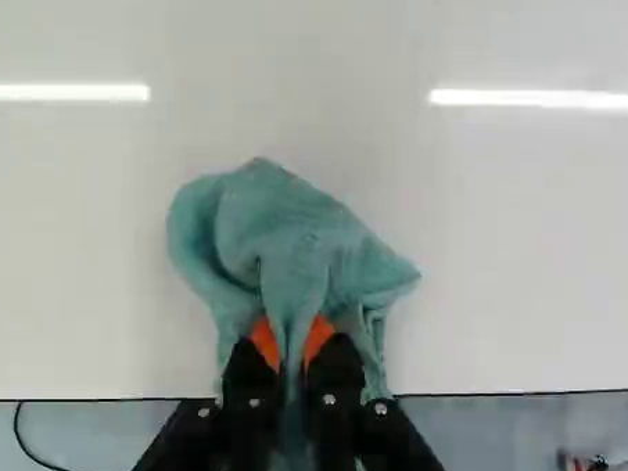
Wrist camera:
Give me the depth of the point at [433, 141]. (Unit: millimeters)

Maybe 244 millimeters.

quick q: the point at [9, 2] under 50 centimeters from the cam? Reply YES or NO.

YES

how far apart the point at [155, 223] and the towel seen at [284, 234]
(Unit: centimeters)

Somewhere around 10.7 centimeters.

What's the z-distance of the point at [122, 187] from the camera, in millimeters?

The point at [122, 187] sits about 223 millimeters away.

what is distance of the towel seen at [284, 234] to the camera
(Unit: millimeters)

Its depth is about 175 millimeters.

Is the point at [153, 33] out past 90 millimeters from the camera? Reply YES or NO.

YES

